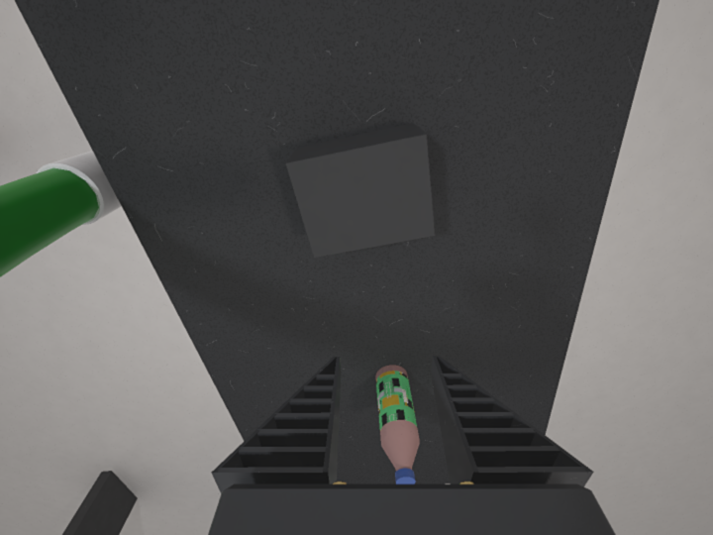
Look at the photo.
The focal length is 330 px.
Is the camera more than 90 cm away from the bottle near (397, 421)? No.
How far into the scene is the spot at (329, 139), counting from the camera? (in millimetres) About 452 mm.
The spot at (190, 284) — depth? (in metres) About 0.569 m.
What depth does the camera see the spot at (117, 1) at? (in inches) About 14.7 in.
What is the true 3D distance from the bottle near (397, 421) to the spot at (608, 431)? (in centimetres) About 228.2 cm.
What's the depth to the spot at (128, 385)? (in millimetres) About 1806 mm.
